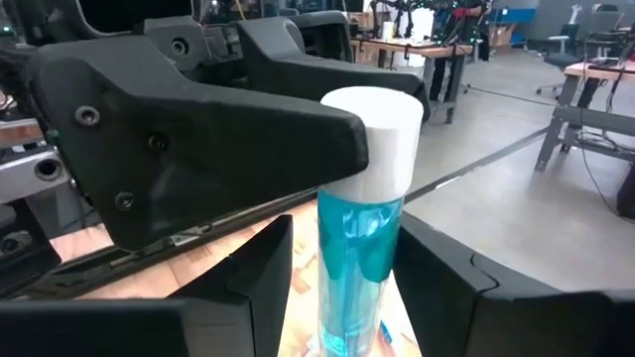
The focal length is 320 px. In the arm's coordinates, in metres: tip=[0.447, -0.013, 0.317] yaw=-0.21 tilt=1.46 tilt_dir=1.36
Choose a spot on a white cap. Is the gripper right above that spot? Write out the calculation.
White cap: pixel (389, 109)
Where the gripper would land: (346, 231)
Offset right in the picture ~ 0.006 m
Offset up in the picture ~ -0.025 m (as if seen from straight overhead; perspective puts the point's pixel above the landing spot)
Picture right, in the arm's axes = (cos(yaw), sin(yaw)) = (cos(-0.21), sin(-0.21)) = (0.978, -0.208)
Picture up, in the arm's axes = (-sin(yaw), cos(yaw)) = (0.208, 0.978)
Move = offset right * picture right + offset up * picture up = 0.006 * (0.978, -0.208) + (-0.025) * (0.208, 0.978) = (0.001, -0.026) m
New position = tip + move = (0.447, -0.013) + (0.001, -0.026) = (0.448, -0.039) m
Distance to move = sqrt(0.001**2 + (-0.026)**2) = 0.026 m
Lined up (within 0.02 m)? 0.026 >= 0.02, so no
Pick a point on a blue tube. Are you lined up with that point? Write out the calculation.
Blue tube: pixel (358, 224)
Where the gripper would land: (346, 231)
Offset right in the picture ~ 0.001 m
Offset up in the picture ~ -0.027 m (as if seen from straight overhead; perspective puts the point's pixel above the landing spot)
Picture right, in the arm's axes = (cos(yaw), sin(yaw)) = (cos(-0.21), sin(-0.21)) = (0.978, -0.208)
Picture up, in the arm's axes = (-sin(yaw), cos(yaw)) = (0.208, 0.978)
Move = offset right * picture right + offset up * picture up = 0.001 * (0.978, -0.208) + (-0.027) * (0.208, 0.978) = (-0.005, -0.027) m
New position = tip + move = (0.447, -0.013) + (-0.005, -0.027) = (0.442, -0.040) m
Distance to move = sqrt((-0.005)**2 + (-0.027)**2) = 0.027 m
Lined up (within 0.02 m)? 0.027 >= 0.02, so no
